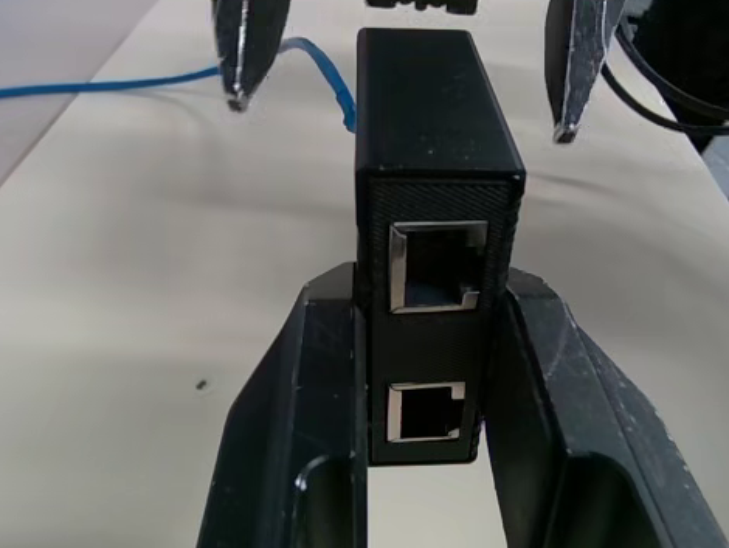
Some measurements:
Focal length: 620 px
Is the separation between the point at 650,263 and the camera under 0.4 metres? yes
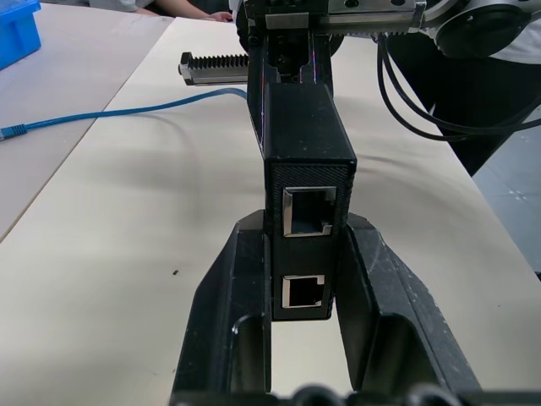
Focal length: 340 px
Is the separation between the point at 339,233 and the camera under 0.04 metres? no
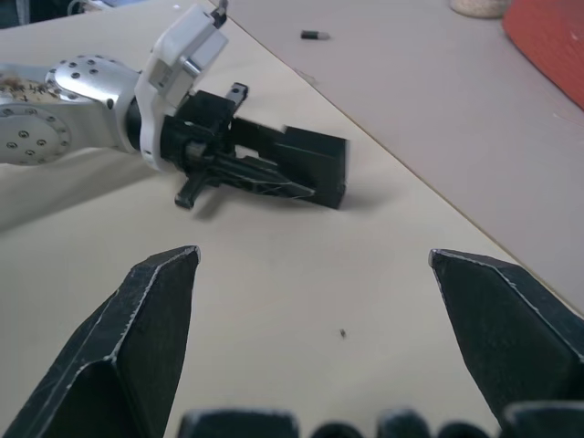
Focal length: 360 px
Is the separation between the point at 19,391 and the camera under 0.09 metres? no
